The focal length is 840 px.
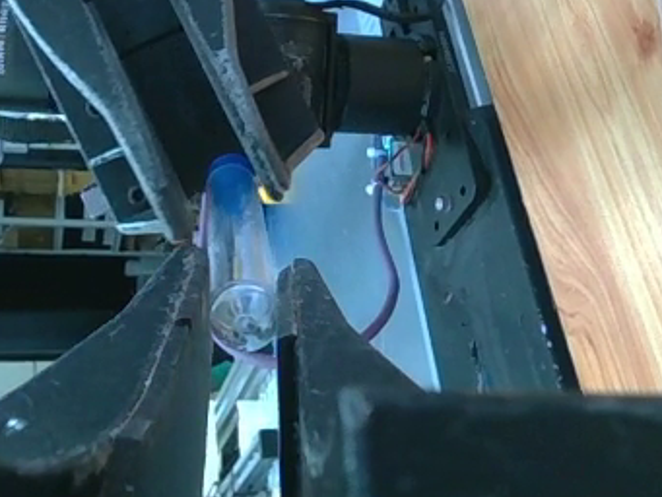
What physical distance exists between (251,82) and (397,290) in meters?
0.347

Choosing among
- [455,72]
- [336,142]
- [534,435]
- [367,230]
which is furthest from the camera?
[336,142]

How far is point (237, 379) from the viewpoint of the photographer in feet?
3.365

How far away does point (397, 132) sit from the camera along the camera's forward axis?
1.746 ft

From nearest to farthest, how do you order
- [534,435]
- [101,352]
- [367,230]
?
1. [534,435]
2. [101,352]
3. [367,230]

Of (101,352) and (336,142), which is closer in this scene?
(101,352)

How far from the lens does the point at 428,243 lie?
0.533 metres

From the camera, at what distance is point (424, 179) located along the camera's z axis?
0.536m

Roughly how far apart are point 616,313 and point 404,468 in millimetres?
350

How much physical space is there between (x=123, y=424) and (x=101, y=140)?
192 mm

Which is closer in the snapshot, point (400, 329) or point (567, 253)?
point (567, 253)

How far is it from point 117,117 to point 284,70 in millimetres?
68

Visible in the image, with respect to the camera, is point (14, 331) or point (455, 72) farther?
point (14, 331)

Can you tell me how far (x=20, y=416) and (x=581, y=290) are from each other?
344 mm

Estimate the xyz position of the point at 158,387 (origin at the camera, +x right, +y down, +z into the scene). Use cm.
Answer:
(-1.8, 1.4, 8.5)

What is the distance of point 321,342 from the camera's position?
98 mm

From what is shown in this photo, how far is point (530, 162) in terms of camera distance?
16.83 inches

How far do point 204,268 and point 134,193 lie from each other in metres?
0.128

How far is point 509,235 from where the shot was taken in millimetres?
446

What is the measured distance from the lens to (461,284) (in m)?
0.495

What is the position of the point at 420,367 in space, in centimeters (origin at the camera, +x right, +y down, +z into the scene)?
(5.7, 7.6, 55.4)

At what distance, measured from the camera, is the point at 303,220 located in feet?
2.735

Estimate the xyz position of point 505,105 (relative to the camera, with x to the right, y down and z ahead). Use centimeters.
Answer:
(9.3, -7.7, 45.0)
